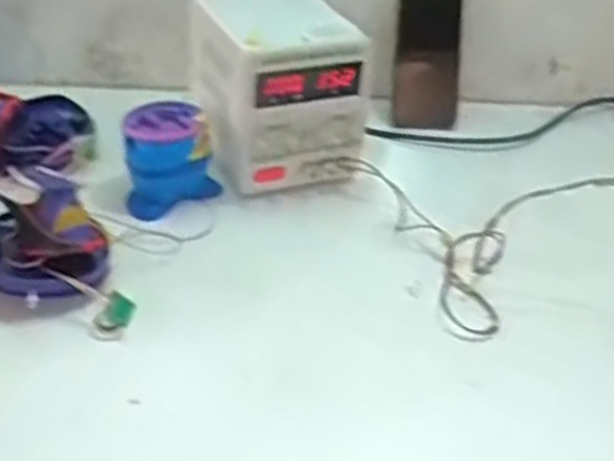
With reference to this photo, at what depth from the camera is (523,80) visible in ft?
3.373

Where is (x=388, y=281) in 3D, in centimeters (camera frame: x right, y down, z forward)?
(7.0, 4.4, 73.9)

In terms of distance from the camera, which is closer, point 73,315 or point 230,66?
point 73,315

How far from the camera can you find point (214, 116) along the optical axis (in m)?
0.841

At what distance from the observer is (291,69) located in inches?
29.45

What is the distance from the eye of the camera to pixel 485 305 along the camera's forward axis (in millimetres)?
701

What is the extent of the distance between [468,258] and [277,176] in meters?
0.195

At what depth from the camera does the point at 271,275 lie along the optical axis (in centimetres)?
72.8

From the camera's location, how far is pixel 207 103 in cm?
85.3

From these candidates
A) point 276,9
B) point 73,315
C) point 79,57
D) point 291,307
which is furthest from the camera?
point 79,57

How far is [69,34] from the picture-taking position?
0.944 metres

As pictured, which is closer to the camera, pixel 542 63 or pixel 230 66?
pixel 230 66

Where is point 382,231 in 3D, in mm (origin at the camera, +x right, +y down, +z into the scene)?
(68, 0, 772)

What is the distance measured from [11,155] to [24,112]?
4.9 centimetres

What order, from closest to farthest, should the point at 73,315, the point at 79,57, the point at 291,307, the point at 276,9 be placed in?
the point at 73,315
the point at 291,307
the point at 276,9
the point at 79,57

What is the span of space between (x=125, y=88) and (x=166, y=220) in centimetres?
27.5

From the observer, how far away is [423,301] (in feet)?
2.377

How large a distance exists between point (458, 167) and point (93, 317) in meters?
0.471

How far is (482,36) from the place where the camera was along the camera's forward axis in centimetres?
96.3

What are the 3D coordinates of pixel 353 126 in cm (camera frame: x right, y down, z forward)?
(4.4, -10.0, 80.8)

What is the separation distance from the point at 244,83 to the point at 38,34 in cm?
34.1

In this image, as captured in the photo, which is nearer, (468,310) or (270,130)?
(468,310)

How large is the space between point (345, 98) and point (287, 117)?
2.34 inches
